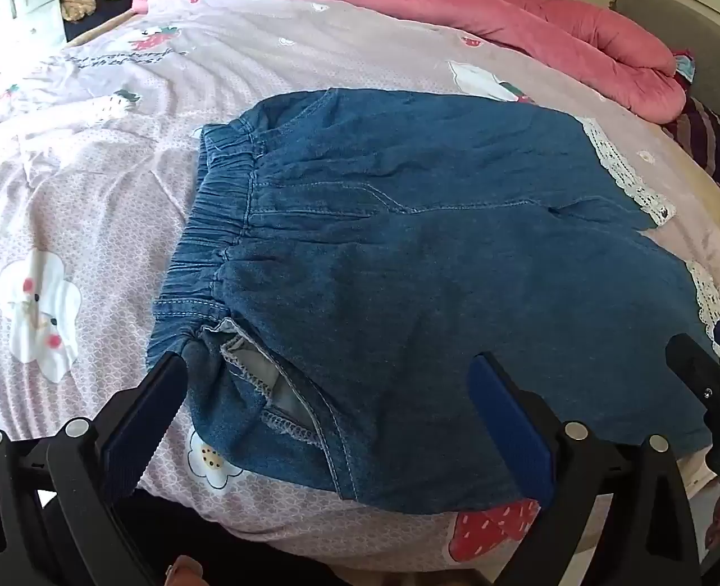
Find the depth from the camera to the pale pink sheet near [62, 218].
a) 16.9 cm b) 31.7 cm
a
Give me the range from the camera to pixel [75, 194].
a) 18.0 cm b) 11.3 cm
a
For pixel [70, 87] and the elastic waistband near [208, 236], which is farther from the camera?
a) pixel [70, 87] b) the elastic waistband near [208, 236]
a
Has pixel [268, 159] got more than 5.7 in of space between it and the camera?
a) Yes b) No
a
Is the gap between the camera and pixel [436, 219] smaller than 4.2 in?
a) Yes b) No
b
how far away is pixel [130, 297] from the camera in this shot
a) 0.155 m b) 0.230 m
a
